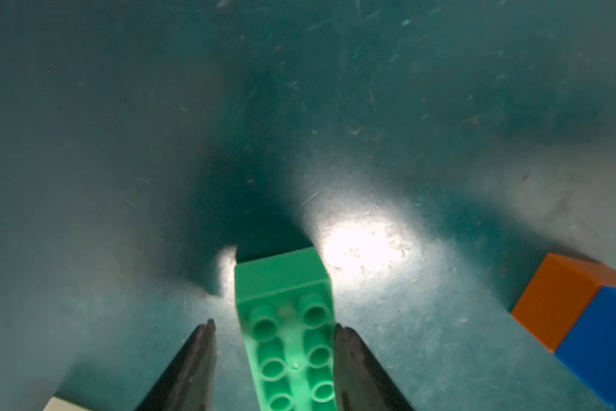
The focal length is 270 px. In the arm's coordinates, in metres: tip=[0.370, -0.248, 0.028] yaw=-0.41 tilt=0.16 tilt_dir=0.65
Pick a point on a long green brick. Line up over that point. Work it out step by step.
Long green brick: pixel (288, 358)
Where the gripper would land: (277, 344)
Gap right in the image: about 0.004 m
Gap up in the image: about 0.002 m
Image right, in the arm's axes = (cos(yaw), sin(yaw)) = (cos(-0.41), sin(-0.41)) = (0.917, -0.399)
Image up, in the arm's axes = (-sin(yaw), cos(yaw)) = (0.399, 0.917)
Move = gap right * image right + gap up * image up = 0.004 * (0.917, -0.399) + 0.002 * (0.399, 0.917) = (0.004, 0.000) m
Target = tip + move = (0.370, -0.248) + (0.004, 0.000) = (0.374, -0.248) m
Distance to move = sqrt(0.004^2 + 0.000^2) = 0.004 m
Already lined up (within 0.02 m)? 0.004 < 0.02, so yes
